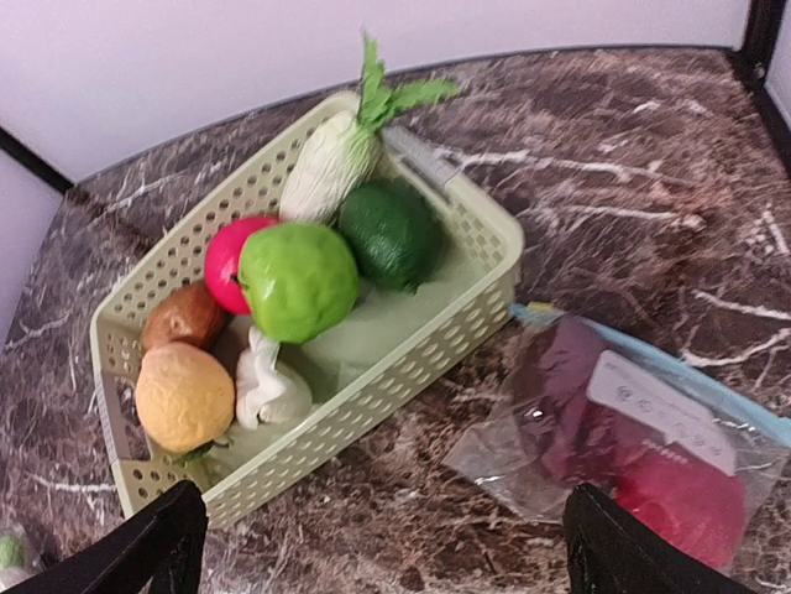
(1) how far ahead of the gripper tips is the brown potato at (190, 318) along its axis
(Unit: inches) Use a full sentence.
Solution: The brown potato at (190, 318) lies ahead of the gripper tips, along the gripper axis, by 8.2 inches.
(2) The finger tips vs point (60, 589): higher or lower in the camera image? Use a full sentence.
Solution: The finger tips are higher in the camera image.
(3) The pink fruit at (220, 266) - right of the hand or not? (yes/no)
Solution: no
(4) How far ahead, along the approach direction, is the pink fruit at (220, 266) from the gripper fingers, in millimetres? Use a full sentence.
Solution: The forward distance from the fingertips along the approach axis to the pink fruit at (220, 266) is 209 millimetres.
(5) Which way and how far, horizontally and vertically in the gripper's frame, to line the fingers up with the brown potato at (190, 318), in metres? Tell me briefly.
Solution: Shift 0.152 metres to the left and 0.060 metres down.
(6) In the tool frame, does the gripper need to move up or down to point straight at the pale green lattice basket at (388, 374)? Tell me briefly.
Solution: Move down.
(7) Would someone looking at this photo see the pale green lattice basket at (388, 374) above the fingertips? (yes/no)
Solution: Yes.
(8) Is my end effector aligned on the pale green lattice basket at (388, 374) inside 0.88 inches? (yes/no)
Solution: no
